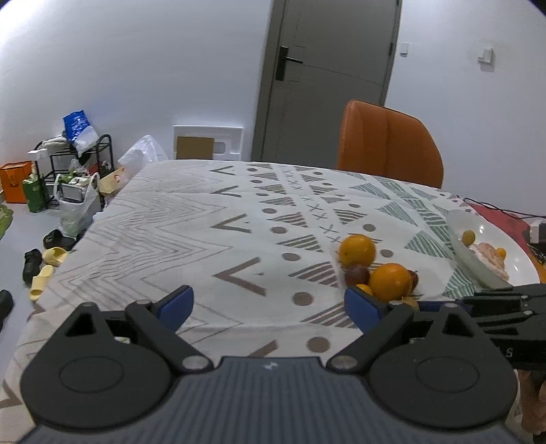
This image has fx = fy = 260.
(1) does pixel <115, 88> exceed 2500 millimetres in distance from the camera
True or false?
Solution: False.
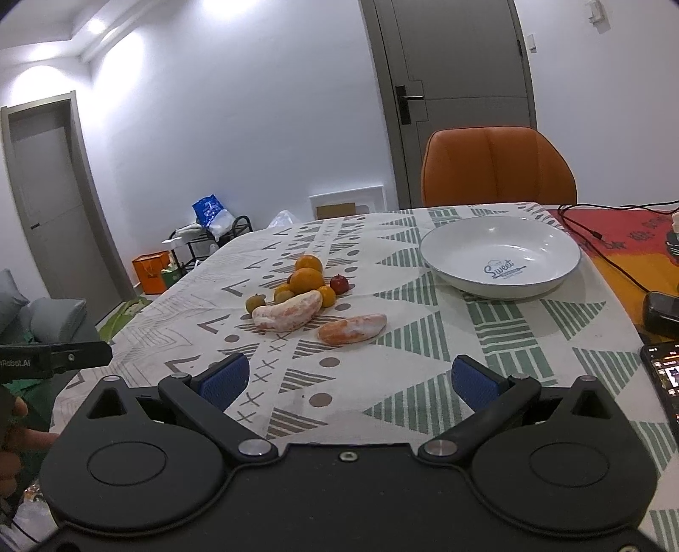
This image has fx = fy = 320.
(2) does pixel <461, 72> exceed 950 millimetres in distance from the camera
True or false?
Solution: True.
